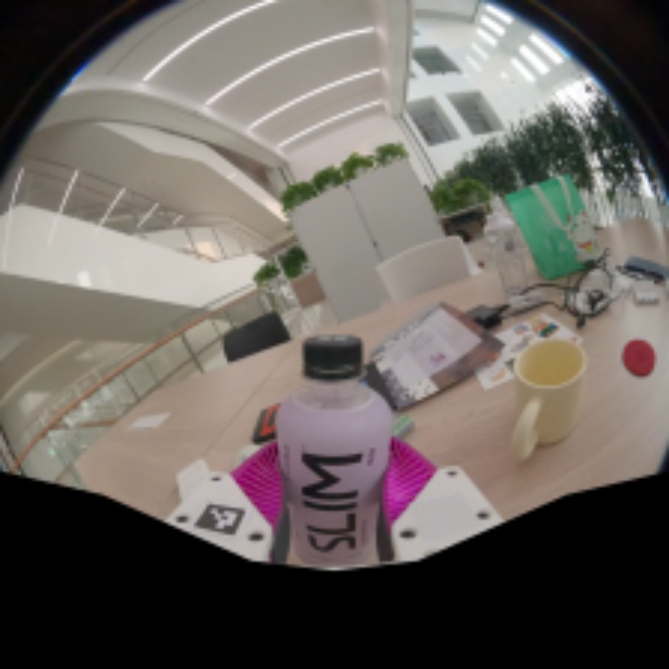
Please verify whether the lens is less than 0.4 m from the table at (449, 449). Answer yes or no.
yes
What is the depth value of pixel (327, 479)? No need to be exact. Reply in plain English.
Along the camera's viewing axis, pixel (327, 479) is 0.1 m out.
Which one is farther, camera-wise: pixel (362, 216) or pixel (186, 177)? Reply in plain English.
Between pixel (362, 216) and pixel (186, 177), the more distant from the lens is pixel (186, 177).
